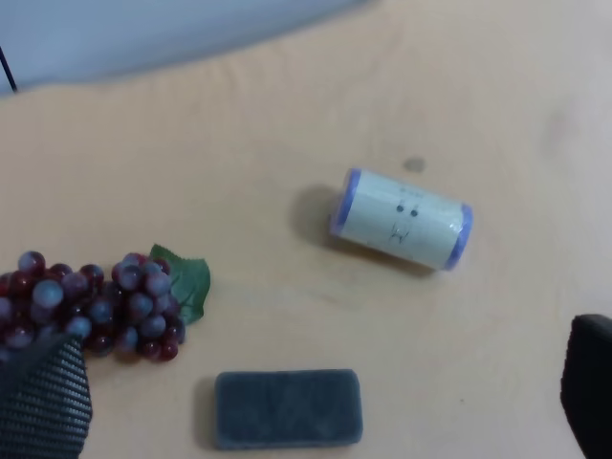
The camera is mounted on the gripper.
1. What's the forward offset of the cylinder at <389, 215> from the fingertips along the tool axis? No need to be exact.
about 36 cm
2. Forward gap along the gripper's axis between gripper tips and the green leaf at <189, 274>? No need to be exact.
about 32 cm
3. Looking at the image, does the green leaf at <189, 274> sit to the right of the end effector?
no
